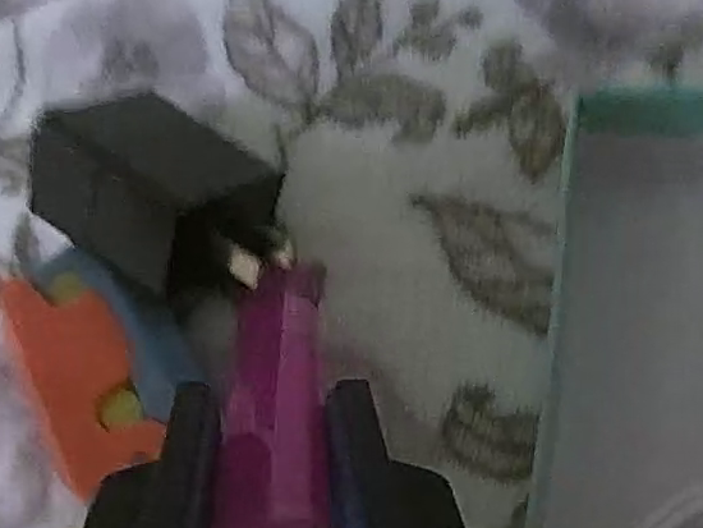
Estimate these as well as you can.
Q1. Quick check: the black adapter wider than 30 mm? Answer yes or no.
A1. Yes.

Q2. Depth reading at the purple lighter in mm?
A2. 107 mm.

